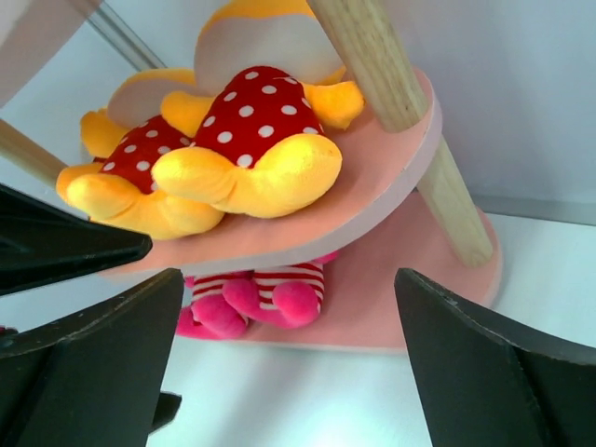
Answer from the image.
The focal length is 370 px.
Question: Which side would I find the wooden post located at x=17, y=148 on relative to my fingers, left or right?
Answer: My answer: left.

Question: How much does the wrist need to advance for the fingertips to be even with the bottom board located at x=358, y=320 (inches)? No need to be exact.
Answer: Looks like 3 inches.

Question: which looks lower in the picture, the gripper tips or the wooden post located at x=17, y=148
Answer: The gripper tips are lower in the picture.

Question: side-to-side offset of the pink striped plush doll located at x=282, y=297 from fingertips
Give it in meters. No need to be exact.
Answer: 0.01 meters to the left to line up with the pink striped plush doll located at x=282, y=297.

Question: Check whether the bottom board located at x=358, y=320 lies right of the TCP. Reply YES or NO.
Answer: YES.

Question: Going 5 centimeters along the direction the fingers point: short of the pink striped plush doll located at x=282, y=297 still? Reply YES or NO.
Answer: YES.

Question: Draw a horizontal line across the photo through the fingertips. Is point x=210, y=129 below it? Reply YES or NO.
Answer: NO.

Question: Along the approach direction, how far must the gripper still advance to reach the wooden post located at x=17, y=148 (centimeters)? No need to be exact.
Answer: That'd be 21 centimeters.

